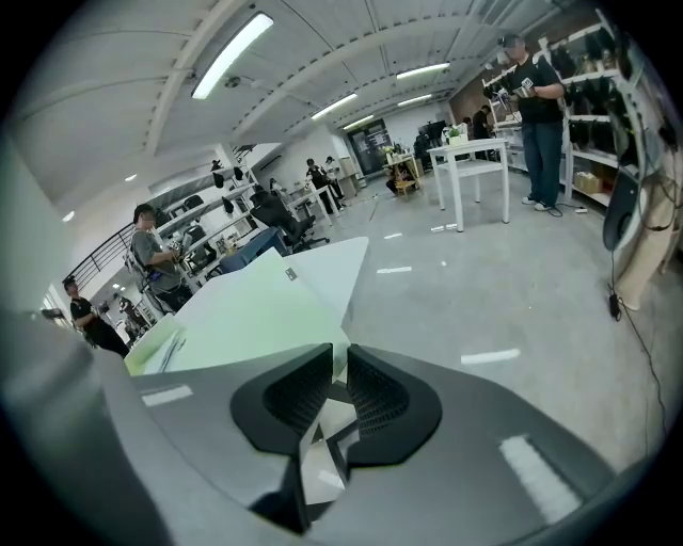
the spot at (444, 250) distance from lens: 128 centimetres
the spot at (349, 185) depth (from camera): 479 centimetres
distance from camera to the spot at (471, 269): 99 centimetres
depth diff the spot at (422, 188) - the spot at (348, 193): -194 centimetres
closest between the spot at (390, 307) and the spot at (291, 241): the spot at (390, 307)
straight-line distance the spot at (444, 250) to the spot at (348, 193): 435 centimetres
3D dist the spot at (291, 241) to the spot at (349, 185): 362 centimetres
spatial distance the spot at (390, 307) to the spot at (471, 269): 67 centimetres
